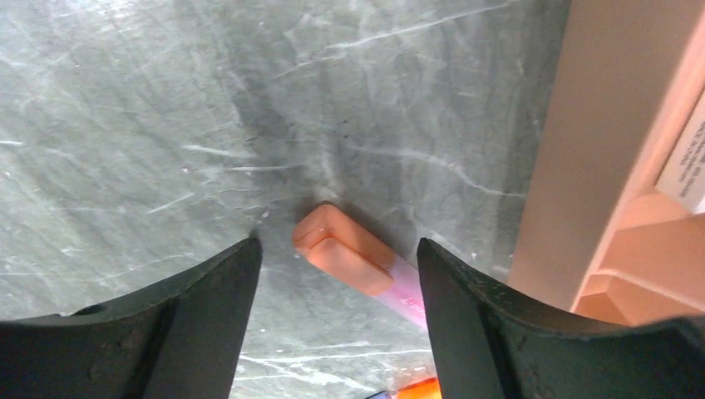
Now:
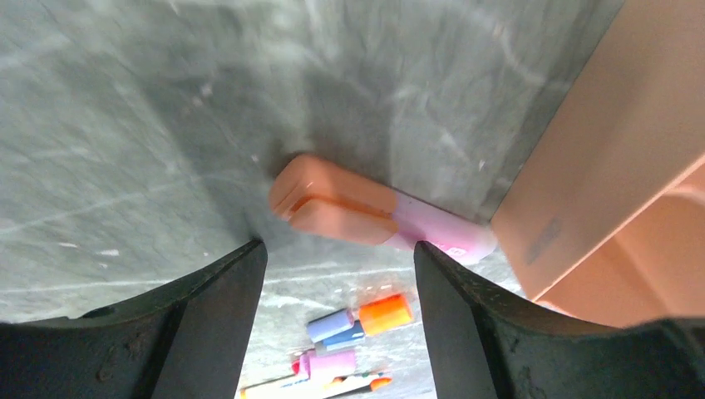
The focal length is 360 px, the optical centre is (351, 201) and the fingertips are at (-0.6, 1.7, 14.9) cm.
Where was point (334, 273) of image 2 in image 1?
[368, 352]
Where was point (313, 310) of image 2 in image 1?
[354, 391]
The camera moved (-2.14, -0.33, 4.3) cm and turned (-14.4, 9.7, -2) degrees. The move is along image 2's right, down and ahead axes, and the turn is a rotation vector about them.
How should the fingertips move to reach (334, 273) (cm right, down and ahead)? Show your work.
Match in image 1: (368, 352)
Lens distortion: small
Corrected for the turn = (368, 352) rotated by (14.4, -9.7, 2) degrees = (304, 254)
Parallax in x = 304 − 334 = -30 px
Pixels from centre = 304 − 351 = -47 px
Depth = (focal length × move right − pixels from centre × move ahead) / parallax = (360 × (-2.14) − (-47) × 4.3) / (-30) = (-770.4 − (-202.1)) / (-30) = -568.3 / (-30) = 18.9 cm
Right of the camera = (x − centre x) × depth / focal length = (334 − 351) × 18.9 / 360 = -0.9 cm
Down from the camera = (y − centre y) × depth / focal length = (273 − 201) × 18.9 / 360 = 3.8 cm
Offset = (right, down, depth) − fingertips = (-0.9, 3.8, 18.9) − (-0.6, 1.7, 14.9) = (-0.3, 2.1, 4.0) cm
Would the fingertips close on that exact spot? no
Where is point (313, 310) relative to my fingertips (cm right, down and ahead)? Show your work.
Match in image 1: (354, 391)
Lens distortion: small
Corrected for the turn = (354, 391) rotated by (14.4, -9.7, 2) degrees = (290, 287)
Parallax in x = 290 − 313 = -23 px
Pixels from centre = 290 − 351 = -61 px
Depth = (focal length × move right − pixels from centre × move ahead) / parallax = (360 × (-2.14) − (-61) × 4.3) / (-23) = (-770.4 − (-262.3)) / (-23) = -508.1 / (-23) = 22.1 cm
Right of the camera = (x − centre x) × depth / focal length = (313 − 351) × 22.1 / 360 = -2.3 cm
Down from the camera = (y − centre y) × depth / focal length = (310 − 201) × 22.1 / 360 = 6.7 cm
Offset = (right, down, depth) − fingertips = (-2.3, 6.7, 22.1) − (-0.6, 1.7, 14.9) = (-1.7, 5.0, 7.2) cm
Would the fingertips close on that exact spot? no
